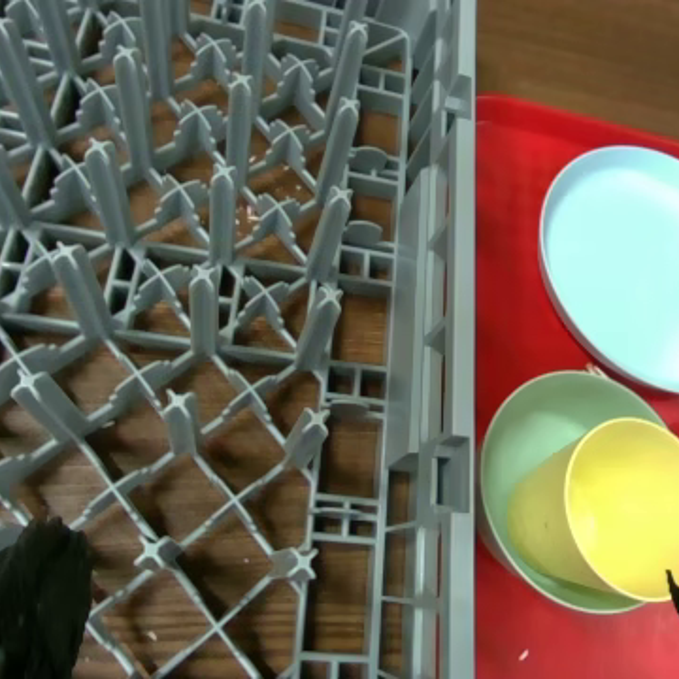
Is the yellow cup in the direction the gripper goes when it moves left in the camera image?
No.
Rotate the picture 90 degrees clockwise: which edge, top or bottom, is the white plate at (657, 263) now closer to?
Bottom.
